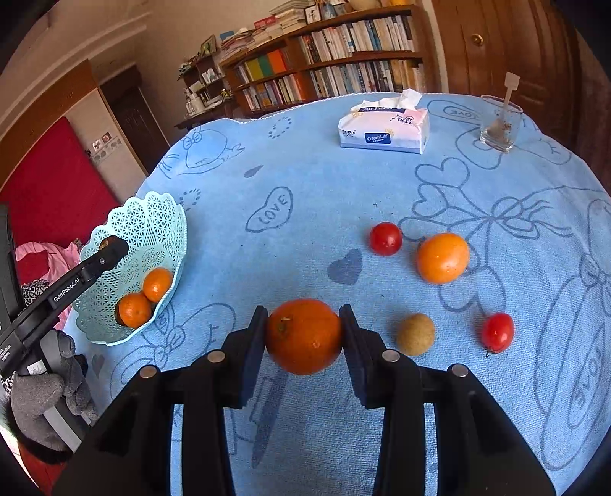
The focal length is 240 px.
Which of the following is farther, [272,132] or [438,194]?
[272,132]

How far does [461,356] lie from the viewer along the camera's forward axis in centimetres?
12.1

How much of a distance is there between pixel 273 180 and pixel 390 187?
16.5 cm

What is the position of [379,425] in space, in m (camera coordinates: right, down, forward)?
(0.047, 0.109, 0.111)

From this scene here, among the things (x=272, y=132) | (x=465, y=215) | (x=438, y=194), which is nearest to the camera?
(x=465, y=215)

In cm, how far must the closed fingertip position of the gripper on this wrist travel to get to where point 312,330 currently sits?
3.2

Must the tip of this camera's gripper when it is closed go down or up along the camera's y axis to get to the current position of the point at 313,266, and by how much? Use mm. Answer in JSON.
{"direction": "up", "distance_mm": 23}

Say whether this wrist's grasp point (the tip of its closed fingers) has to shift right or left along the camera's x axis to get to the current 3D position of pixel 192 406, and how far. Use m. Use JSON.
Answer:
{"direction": "left", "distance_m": 0.033}

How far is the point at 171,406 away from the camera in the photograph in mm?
60

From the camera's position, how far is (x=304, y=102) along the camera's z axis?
4.582 ft

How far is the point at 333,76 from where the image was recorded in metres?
1.133

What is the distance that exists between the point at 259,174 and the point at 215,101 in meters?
2.006

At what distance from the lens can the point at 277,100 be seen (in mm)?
1565

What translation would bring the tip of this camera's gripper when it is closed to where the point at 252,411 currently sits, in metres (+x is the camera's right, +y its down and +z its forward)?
(-0.037, 0.077, 0.007)

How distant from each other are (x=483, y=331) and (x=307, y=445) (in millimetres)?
137

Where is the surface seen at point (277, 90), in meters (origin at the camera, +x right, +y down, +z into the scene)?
(-0.196, -1.227, 1.480)

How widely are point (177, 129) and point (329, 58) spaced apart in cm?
370.6

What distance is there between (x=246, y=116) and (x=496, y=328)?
7.324ft

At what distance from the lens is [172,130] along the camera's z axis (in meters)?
3.706

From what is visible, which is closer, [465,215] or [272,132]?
[465,215]

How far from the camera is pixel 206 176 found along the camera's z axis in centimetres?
41.3

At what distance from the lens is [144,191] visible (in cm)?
38.4

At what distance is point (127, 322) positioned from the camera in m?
0.189

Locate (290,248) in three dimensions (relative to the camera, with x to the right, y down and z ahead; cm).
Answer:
(-1.3, -0.3, 23.4)

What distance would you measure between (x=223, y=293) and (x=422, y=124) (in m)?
0.318

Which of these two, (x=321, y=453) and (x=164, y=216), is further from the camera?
(x=164, y=216)

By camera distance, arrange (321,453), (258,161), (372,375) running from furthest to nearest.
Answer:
1. (258,161)
2. (321,453)
3. (372,375)
